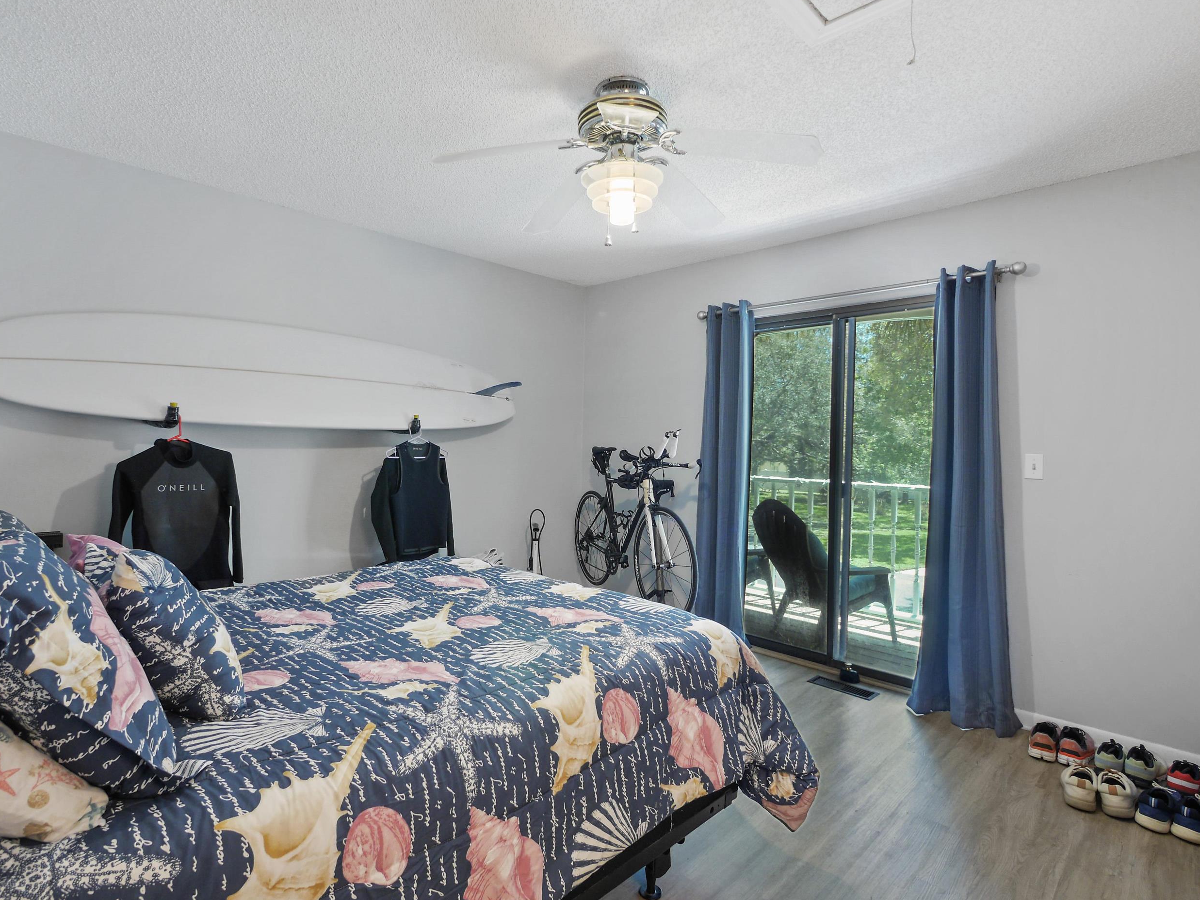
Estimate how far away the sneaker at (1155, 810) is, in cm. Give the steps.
Edge pixels: (1163, 787), (1149, 830)
True size across the view ≈ 15.5 cm
Size in the image = sqrt((1163 - 1149)^2 + (830 - 787)^2) = 45 px
Focal length ≈ 600 px
Depth = focal length * true size / size in the image = 600 * 15.5 / 45 = 206.7 cm
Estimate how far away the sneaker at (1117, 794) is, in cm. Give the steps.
Edge pixels: (1117, 770), (1117, 818)
True size across the view ≈ 17.3 cm
Size in the image = 818 - 770 = 48 px
Depth = focal length * true size / size in the image = 600 * 17.3 / 48 = 216.2 cm
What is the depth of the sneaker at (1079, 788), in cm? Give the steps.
Edge pixels: (1080, 765), (1080, 811)
True size across the view ≈ 16.9 cm
Size in the image = 811 - 765 = 46 px
Depth = focal length * true size / size in the image = 600 * 16.9 / 46 = 220.4 cm
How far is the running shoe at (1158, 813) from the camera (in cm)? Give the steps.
Edge pixels: (1164, 787), (1150, 830)
True size across the view ≈ 15.6 cm
Size in the image = sqrt((1164 - 1150)^2 + (830 - 787)^2) = 45 px
Depth = focal length * true size / size in the image = 600 * 15.6 / 45 = 208.0 cm
